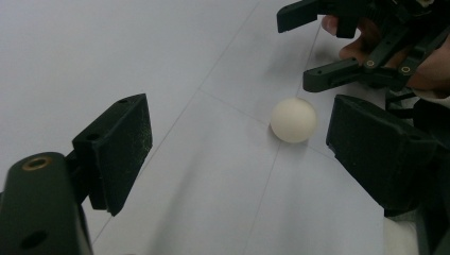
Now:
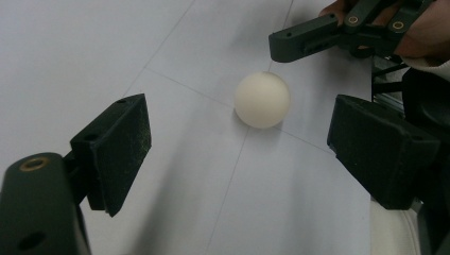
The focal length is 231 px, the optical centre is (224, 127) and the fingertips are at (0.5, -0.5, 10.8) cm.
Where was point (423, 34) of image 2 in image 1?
[431, 72]
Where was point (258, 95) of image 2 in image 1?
[292, 116]
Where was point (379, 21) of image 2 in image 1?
[391, 64]
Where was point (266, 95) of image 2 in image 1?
[298, 116]
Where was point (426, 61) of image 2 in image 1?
[434, 93]
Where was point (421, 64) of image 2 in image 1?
[430, 96]
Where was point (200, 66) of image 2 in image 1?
[241, 90]
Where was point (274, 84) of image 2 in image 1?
[305, 108]
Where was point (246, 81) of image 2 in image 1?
[282, 104]
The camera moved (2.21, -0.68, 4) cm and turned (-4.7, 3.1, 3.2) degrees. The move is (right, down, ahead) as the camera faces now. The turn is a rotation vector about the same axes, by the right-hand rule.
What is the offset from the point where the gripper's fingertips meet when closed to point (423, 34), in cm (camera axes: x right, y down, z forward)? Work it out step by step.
Same point in image 1: (431, 72)
Lens distortion: small
With the camera's turn undone = (431, 72) rotated by (4.7, -3.1, -3.2) degrees = (410, 44)
Disparity in x = 410 - 423 = -13 px
Pixels from centre = 410 - 224 = 186 px
Depth = (focal length * move right - pixels from centre * move ahead) / disparity = (231 * 2.21 - 186 * 4) / (-13) = (510.51 - 744) / (-13) = -233.49 / (-13) = 18.0 cm
Right of the camera: about 15.7 cm
Down from the camera: about -7.3 cm
From the fingertips = (right, down, depth) - fingertips = (15.7, -7.3, 18.0) - (0.5, -0.5, 10.8) = (15.2, -6.8, 7.2) cm
Between the fingers? no
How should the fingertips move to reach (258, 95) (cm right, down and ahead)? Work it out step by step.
Same point in image 1: (292, 116)
Lens distortion: small
With the camera's turn undone = (292, 116) rotated by (4.7, -3.1, -3.2) degrees = (278, 94)
Disparity in x = 278 - 258 = 20 px
Pixels from centre = 278 - 224 = 54 px
Depth = (focal length * move right - pixels from centre * move ahead) / disparity = (231 * 2.21 - 54 * 4) / 20 = (510.51 - 216) / 20 = 294.51 / 20 = 14.7 cm
Right of the camera = (x - centre x) * depth / focal length = (258 - 224) * 14.7 / 231 = 2.2 cm
Down from the camera = (y - centre y) * depth / focal length = (95 - 127) * 14.7 / 231 = -2.0 cm
From the fingertips = (right, down, depth) - fingertips = (2.2, -2.0, 14.7) - (0.5, -0.5, 10.8) = (1.7, -1.5, 3.9) cm
Between the fingers? no
